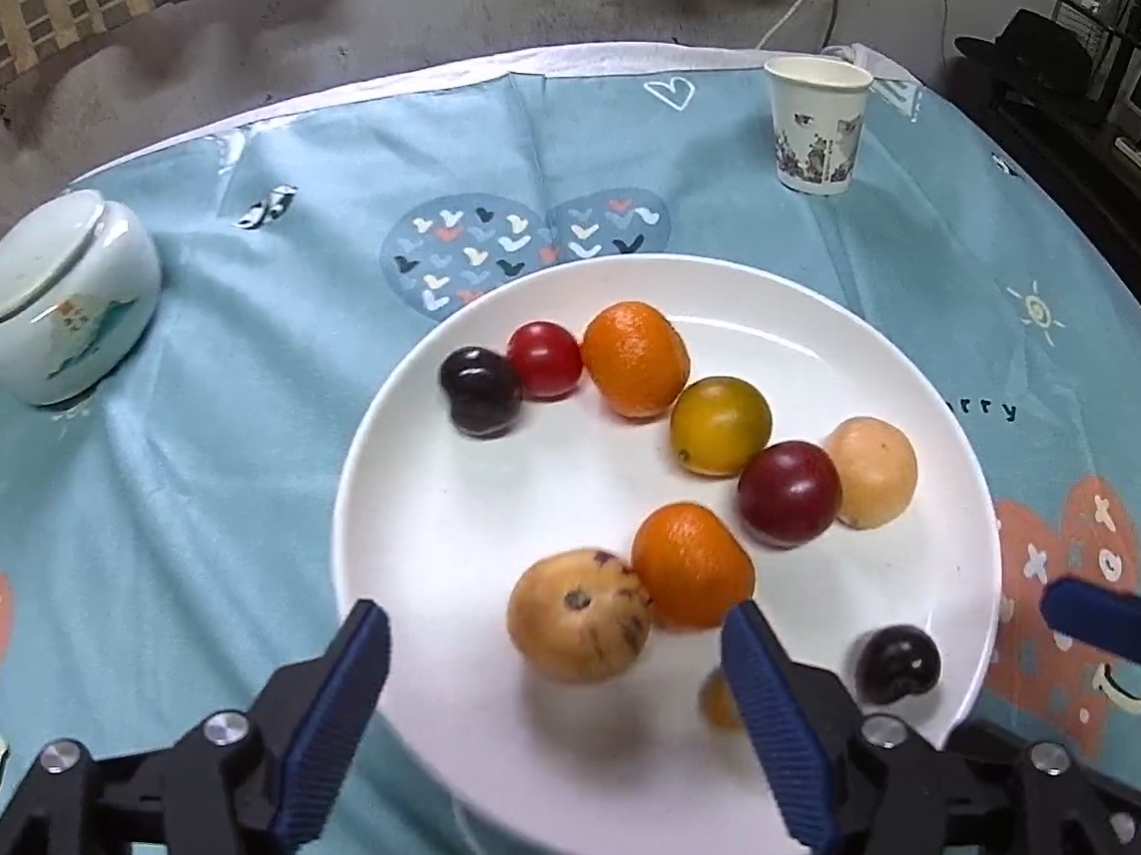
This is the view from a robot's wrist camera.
Taking x to grow rightward, would the offset dx = x_centre - x_object for the paper cup be negative or positive?
A: positive
B: negative
B: negative
If the gripper ignored the item closer to the image's bottom edge, which of the yellow-green fruit located at [722, 422] or the paper cup would it pick?
A: the yellow-green fruit
B: the paper cup
B: the paper cup
A puck slides from the paper cup horizontally toward the right border of the image. Will it go over the image's central vertical line?
A: yes
B: no
B: no
